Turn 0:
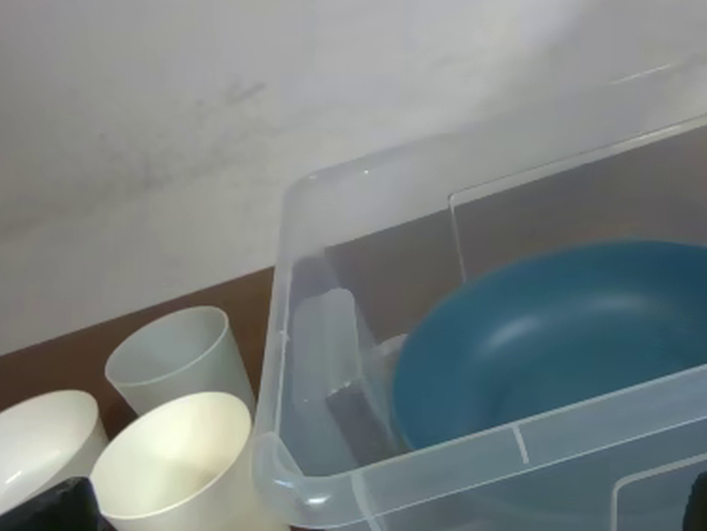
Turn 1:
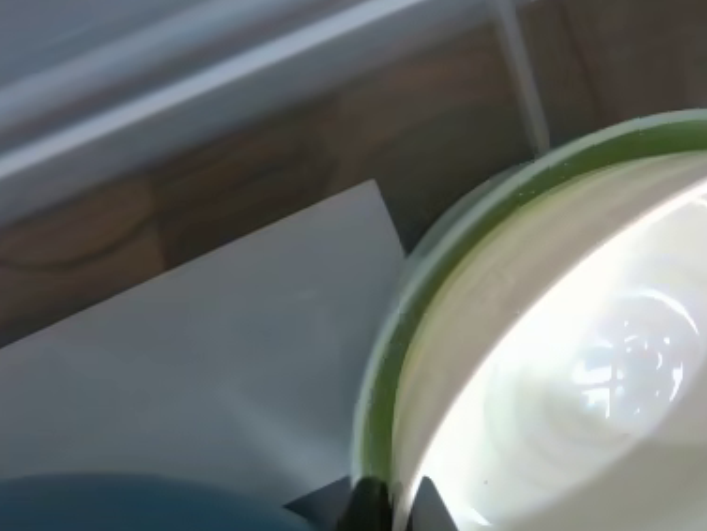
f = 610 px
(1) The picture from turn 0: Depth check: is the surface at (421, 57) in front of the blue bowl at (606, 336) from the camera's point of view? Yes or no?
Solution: no
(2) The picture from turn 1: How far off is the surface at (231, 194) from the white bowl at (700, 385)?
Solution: 0.117 metres
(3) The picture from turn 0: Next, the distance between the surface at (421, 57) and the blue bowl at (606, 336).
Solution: 0.336 metres
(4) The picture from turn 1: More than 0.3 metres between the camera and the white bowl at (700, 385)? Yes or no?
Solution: no
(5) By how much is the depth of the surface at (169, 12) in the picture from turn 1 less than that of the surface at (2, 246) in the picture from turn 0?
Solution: 0.484 metres
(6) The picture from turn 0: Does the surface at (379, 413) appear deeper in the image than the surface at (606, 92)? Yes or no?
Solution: no
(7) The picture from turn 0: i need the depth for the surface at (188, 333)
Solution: 0.411 metres
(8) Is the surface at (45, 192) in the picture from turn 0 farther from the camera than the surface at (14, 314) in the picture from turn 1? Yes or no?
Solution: yes
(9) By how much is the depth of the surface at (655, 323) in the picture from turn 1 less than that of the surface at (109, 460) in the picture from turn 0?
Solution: 0.172 metres
